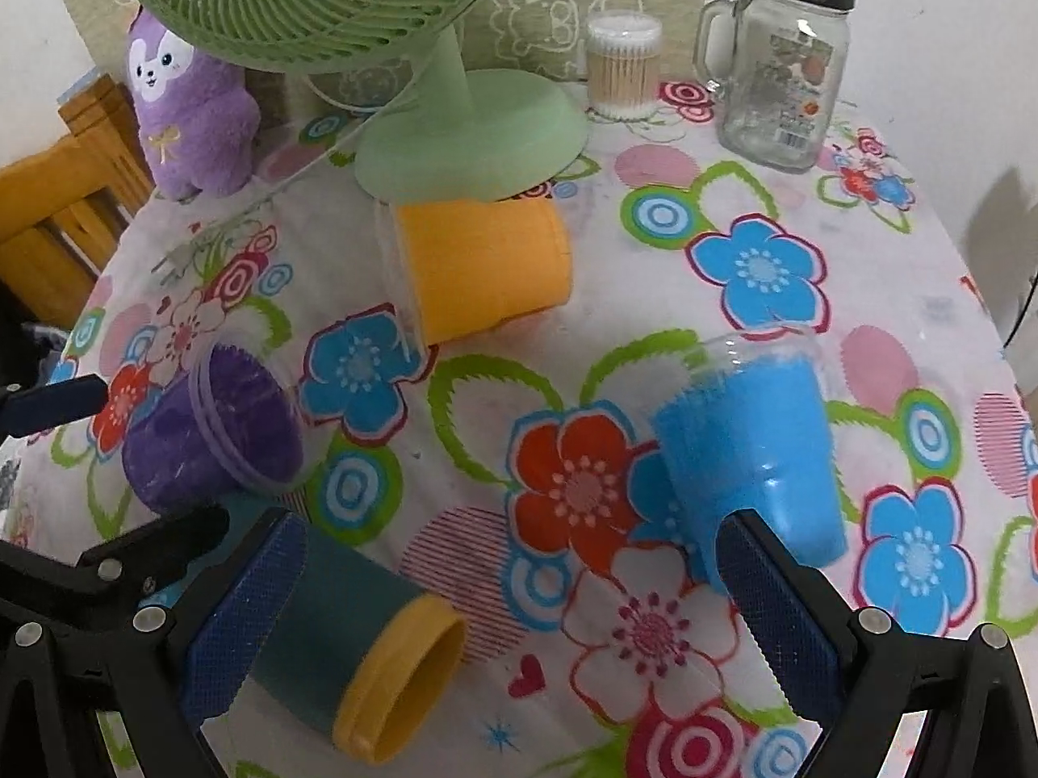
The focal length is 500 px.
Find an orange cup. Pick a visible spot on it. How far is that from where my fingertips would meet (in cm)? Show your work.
Where the fingertips would meet: pixel (513, 507), depth ~ 12.9 cm
Orange cup: pixel (466, 265), depth ~ 20.3 cm
Forward = object depth - fingertip depth = 20.3 - 12.9 = 7.4 cm
Right of the fingertips ~ -1.9 cm
Down from the fingertips ~ -8.0 cm
Distance = sqrt(forward**2 + right**2 + down**2) = sqrt(7.4**2 + (-1.9)**2 + (-8.0)**2) = 11.1 cm
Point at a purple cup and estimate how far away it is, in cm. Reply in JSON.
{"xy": [223, 429], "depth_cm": 16.3}
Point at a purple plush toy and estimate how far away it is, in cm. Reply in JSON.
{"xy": [197, 115], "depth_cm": 30.7}
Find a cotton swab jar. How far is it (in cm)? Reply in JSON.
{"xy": [623, 43], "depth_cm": 28.2}
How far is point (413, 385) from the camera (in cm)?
23.8
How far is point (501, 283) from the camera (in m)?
0.212
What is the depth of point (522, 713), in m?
0.155
